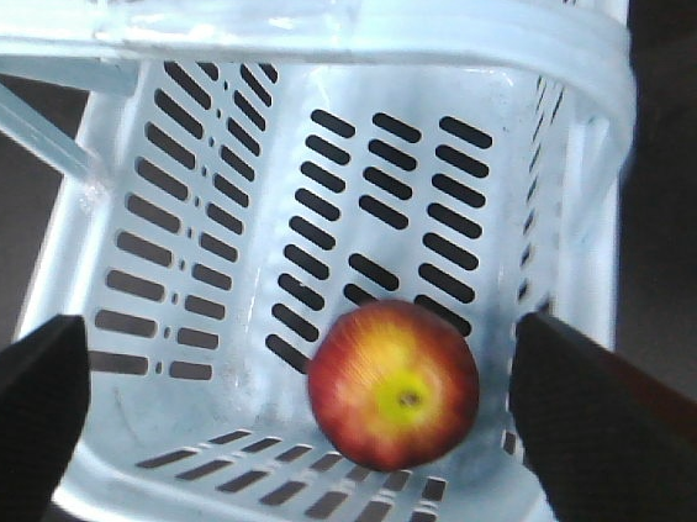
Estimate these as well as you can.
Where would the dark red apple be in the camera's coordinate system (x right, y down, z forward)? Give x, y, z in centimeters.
(4.0, 7.7, 25.9)
